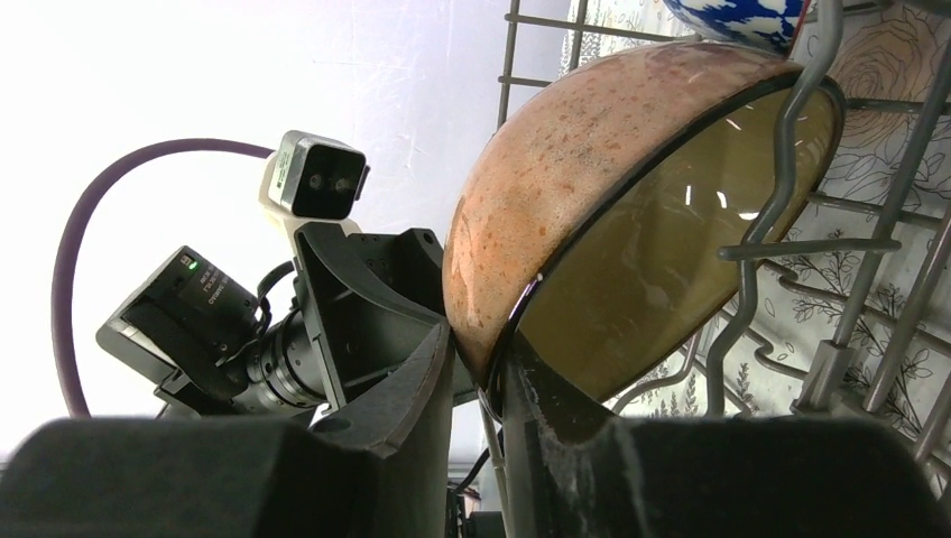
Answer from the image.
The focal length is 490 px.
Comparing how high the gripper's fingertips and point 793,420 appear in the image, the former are higher.
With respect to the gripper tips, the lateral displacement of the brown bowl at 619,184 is 29 mm to the right.
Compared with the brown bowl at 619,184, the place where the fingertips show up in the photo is lower.
